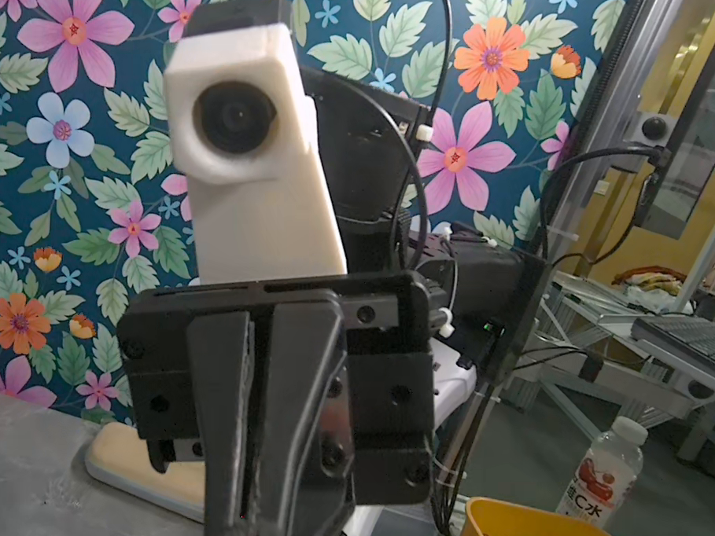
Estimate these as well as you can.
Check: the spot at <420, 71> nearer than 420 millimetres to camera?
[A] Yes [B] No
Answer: B
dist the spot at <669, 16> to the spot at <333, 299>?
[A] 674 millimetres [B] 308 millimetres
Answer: A
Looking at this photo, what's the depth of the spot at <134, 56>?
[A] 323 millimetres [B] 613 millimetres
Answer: B
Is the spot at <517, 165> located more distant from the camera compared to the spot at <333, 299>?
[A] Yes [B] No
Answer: A
